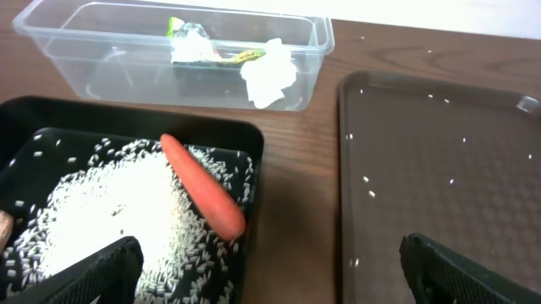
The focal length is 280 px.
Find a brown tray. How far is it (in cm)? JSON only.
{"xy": [440, 142], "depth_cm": 34.0}
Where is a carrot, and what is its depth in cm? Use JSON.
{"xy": [218, 208], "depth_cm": 24.0}
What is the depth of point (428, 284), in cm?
8.1
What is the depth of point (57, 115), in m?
0.297
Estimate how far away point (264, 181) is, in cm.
29.3
